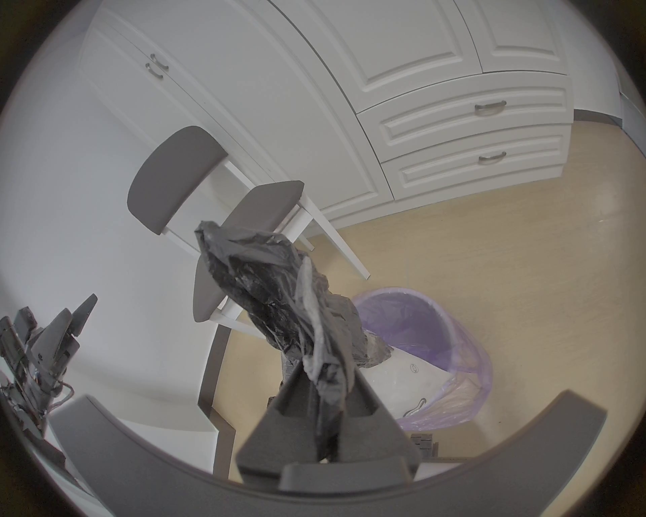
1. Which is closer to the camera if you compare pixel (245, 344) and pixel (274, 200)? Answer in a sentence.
The nearer one is pixel (274, 200).
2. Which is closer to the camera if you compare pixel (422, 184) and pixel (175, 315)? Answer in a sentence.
The nearer one is pixel (422, 184).
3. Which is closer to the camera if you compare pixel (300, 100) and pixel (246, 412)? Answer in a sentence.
The nearer one is pixel (300, 100).
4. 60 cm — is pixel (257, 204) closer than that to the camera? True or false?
true
